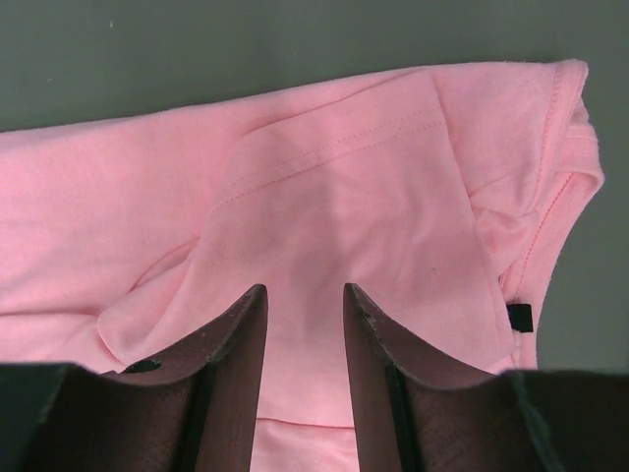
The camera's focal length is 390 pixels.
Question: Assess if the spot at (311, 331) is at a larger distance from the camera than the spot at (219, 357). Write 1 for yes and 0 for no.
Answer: 1

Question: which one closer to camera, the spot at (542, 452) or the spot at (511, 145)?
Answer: spot at (542, 452)

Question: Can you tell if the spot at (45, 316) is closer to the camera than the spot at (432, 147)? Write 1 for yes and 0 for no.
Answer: 0

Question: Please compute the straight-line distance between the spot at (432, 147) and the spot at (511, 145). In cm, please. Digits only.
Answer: 3.3

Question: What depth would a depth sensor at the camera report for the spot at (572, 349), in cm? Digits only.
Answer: 18.4

